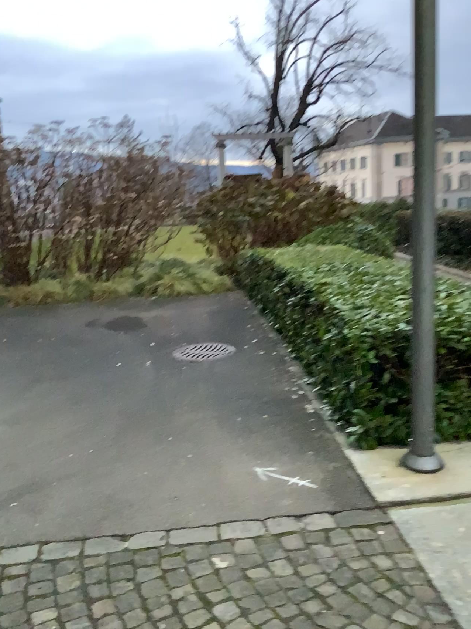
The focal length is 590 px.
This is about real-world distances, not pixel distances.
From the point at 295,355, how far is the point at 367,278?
0.86 meters

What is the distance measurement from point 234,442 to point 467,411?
4.47ft

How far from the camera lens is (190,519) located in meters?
2.75

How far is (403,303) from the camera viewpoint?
3836mm

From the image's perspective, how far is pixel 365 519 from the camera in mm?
2698

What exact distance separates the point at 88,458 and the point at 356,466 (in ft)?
5.03

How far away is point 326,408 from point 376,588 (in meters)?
1.76

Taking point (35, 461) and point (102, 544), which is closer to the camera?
point (102, 544)

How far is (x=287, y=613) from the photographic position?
2.14 m

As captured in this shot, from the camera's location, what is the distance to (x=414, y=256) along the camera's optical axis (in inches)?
112

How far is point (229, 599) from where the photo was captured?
2.22 meters

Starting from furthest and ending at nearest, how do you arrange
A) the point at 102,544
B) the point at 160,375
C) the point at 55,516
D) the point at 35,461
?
the point at 160,375 → the point at 35,461 → the point at 55,516 → the point at 102,544

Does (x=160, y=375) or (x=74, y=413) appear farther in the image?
(x=160, y=375)

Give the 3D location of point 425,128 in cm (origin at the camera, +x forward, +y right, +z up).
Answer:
(264, 86, 84)

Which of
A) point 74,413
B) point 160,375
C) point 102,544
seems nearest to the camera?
point 102,544

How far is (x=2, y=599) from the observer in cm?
228

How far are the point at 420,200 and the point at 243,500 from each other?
1.68 metres

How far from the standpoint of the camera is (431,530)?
2591mm

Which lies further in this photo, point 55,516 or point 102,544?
point 55,516

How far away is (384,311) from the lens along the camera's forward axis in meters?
3.78

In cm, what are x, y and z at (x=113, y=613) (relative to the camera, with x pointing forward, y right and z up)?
(218, -45, -110)

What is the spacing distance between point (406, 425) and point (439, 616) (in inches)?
54.4

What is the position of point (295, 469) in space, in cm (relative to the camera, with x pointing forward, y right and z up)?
(317, 33, -83)
